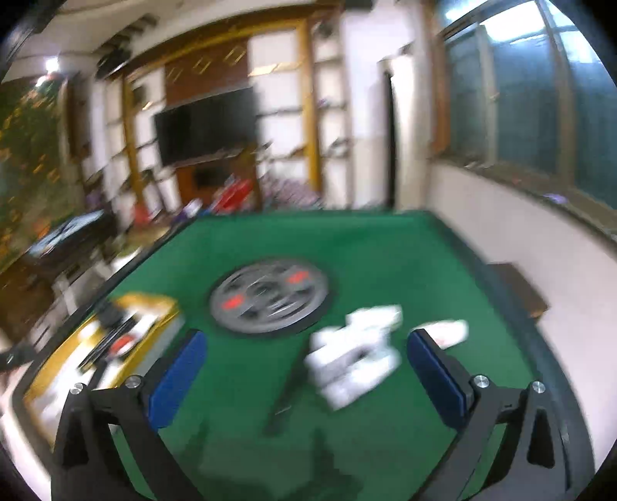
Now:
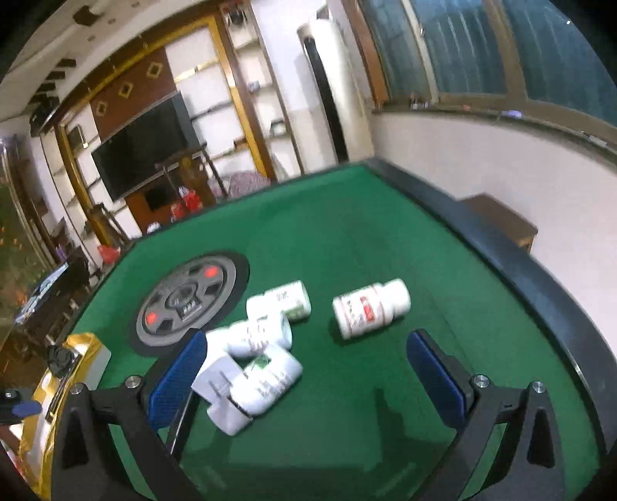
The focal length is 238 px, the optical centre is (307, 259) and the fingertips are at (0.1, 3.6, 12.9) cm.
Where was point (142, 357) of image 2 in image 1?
[220, 337]
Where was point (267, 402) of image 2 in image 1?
[347, 400]
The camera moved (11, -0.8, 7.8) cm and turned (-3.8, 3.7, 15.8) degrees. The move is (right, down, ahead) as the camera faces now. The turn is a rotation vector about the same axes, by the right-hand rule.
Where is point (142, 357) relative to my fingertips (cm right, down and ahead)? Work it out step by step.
In image 1: (220, 337)
Lens distortion: too large to triangulate
Estimated depth ≈ 23.5 cm
Right of the camera ≈ -21.5 cm
Down from the camera ≈ 12.8 cm
Offset = (right, down, depth) − fingertips = (-21.5, 12.8, 23.5) − (0.1, 3.6, 12.9) = (-21.6, 9.2, 10.6) cm
Is that point where the fingertips would close? no
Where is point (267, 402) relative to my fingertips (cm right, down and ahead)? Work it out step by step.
In image 1: (347, 400)
Lens distortion: too large to triangulate
Estimated depth ≈ 14.7 cm
Right of the camera ≈ -2.9 cm
Down from the camera ≈ 10.3 cm
Offset = (right, down, depth) − fingertips = (-2.9, 10.3, 14.7) − (0.1, 3.6, 12.9) = (-3.0, 6.7, 1.8) cm
Is that point where the fingertips would close? no
